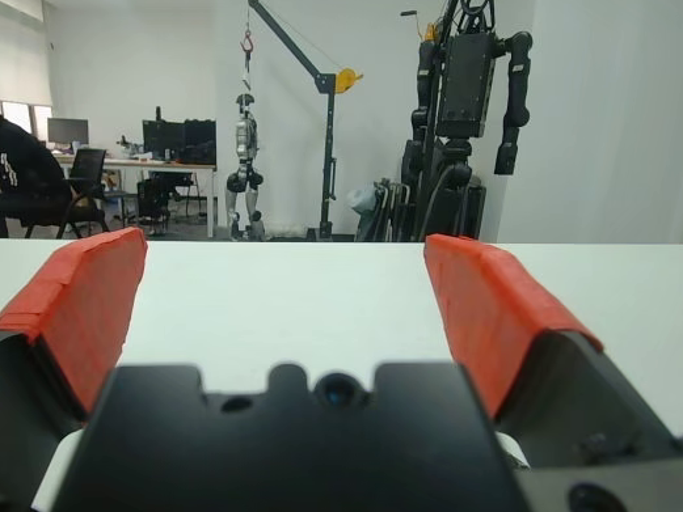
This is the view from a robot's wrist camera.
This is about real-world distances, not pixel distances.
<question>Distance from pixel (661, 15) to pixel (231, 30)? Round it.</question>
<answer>around 268 centimetres</answer>
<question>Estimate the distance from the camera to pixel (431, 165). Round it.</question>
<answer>around 210 centimetres</answer>
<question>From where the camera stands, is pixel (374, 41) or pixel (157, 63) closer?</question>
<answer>pixel (374, 41)</answer>
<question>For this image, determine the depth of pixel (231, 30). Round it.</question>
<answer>around 285 centimetres</answer>
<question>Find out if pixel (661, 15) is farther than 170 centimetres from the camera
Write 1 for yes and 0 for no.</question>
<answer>1</answer>
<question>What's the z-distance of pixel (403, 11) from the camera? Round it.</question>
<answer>around 288 centimetres</answer>
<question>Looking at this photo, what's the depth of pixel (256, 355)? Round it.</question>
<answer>around 29 centimetres</answer>
